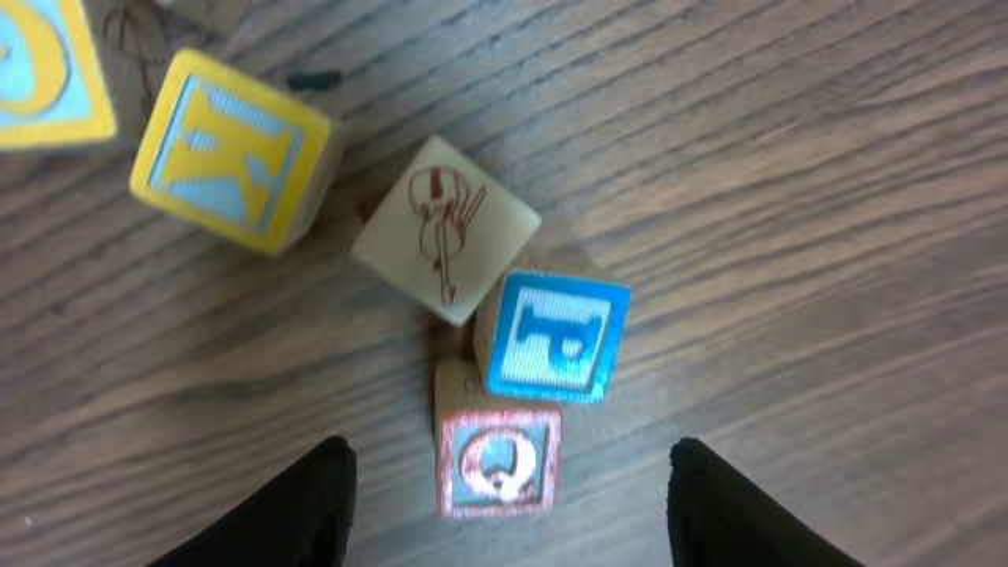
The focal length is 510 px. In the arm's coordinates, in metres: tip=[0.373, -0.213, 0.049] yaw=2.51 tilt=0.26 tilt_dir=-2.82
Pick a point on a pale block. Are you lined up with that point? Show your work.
Pale block: pixel (498, 433)
Where the gripper would land: (484, 396)
Offset right in the image ≈ 0.003 m
Offset up in the image ≈ -0.009 m
Image right, in the arm's axes = (cos(yaw), sin(yaw)) = (cos(2.51), sin(2.51)) = (-0.807, 0.590)
Image up, in the arm's axes = (-sin(yaw), cos(yaw)) = (-0.590, -0.807)
Move = offset right * image right + offset up * image up = 0.003 * (-0.807, 0.590) + (-0.009) * (-0.590, -0.807) = (0.003, 0.009) m
Target = tip + move = (0.373, -0.213) + (0.003, 0.009) = (0.376, -0.204) m
Length of the move = sqrt(0.003^2 + 0.009^2) = 0.009 m
Lined up (within 0.02 m)? 0.009 < 0.02, so yes
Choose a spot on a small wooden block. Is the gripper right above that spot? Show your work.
Small wooden block: pixel (240, 156)
Where the gripper would land: (484, 396)
Offset right in the image ≈ -0.048 m
Offset up in the image ≈ 0.055 m
Image right, in the arm's axes = (cos(yaw), sin(yaw)) = (cos(2.51), sin(2.51)) = (-0.807, 0.590)
Image up, in the arm's axes = (-sin(yaw), cos(yaw)) = (-0.590, -0.807)
Move = offset right * image right + offset up * image up = -0.048 * (-0.807, 0.590) + 0.055 * (-0.590, -0.807) = (0.006, -0.073) m
Target = tip + move = (0.373, -0.213) + (0.006, -0.073) = (0.379, -0.286) m
Length of the move = sqrt(0.006^2 + (-0.073)^2) = 0.073 m
Lined up (within 0.02 m)? 0.073 >= 0.02, so no
